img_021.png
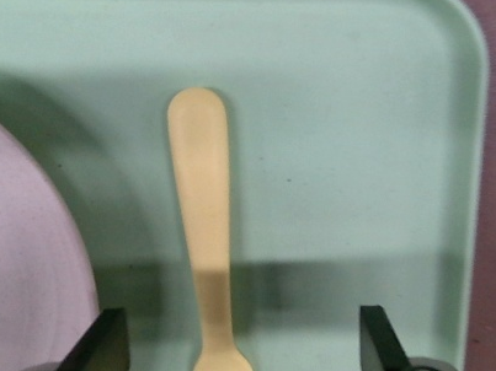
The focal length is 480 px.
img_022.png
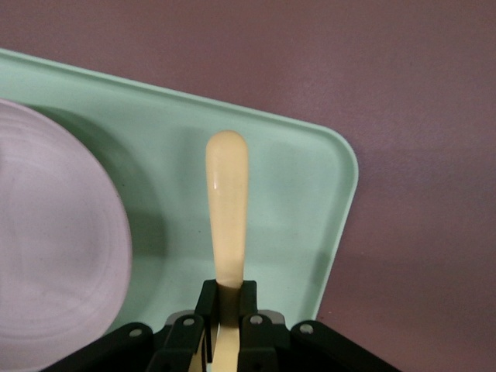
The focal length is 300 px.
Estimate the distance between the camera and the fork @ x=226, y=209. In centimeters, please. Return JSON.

{"estimate_cm": 13.7}

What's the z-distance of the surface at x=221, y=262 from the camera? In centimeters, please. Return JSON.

{"estimate_cm": 14.6}

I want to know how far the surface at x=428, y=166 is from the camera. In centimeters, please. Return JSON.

{"estimate_cm": 21.8}

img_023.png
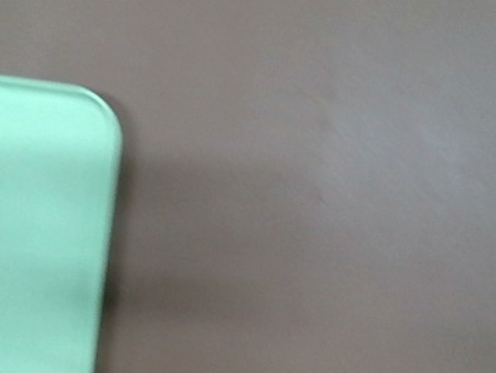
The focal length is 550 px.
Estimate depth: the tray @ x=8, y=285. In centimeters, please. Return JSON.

{"estimate_cm": 39.9}

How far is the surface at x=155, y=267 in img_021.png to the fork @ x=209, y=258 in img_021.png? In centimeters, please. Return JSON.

{"estimate_cm": 2.4}

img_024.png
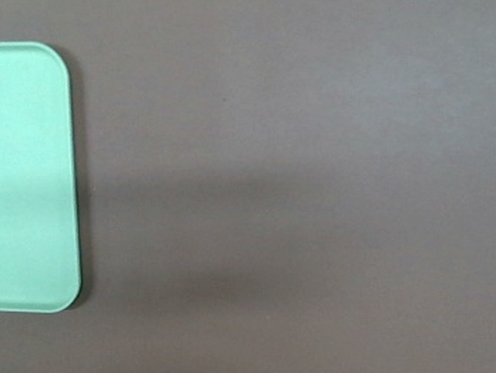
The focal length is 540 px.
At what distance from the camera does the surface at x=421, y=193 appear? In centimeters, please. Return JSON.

{"estimate_cm": 49.9}

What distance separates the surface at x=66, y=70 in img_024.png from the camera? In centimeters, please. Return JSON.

{"estimate_cm": 53.2}

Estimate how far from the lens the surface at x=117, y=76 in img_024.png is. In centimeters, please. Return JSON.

{"estimate_cm": 53.0}

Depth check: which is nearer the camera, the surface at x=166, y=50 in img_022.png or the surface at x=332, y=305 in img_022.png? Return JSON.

{"estimate": "surface at x=166, y=50 in img_022.png"}

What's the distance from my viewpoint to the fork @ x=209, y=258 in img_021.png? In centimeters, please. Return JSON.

{"estimate_cm": 19.3}

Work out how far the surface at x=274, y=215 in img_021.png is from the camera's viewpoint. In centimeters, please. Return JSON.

{"estimate_cm": 19.2}

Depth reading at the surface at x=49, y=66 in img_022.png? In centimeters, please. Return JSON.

{"estimate_cm": 20.6}

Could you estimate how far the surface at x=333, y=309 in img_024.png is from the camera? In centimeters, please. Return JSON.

{"estimate_cm": 52.0}

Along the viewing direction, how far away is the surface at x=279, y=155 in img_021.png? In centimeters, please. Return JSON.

{"estimate_cm": 18.7}

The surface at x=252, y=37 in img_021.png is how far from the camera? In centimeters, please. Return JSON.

{"estimate_cm": 17.8}

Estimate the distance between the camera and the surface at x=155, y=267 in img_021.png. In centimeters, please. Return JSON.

{"estimate_cm": 20.0}

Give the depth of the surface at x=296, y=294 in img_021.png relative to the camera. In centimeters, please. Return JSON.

{"estimate_cm": 19.8}

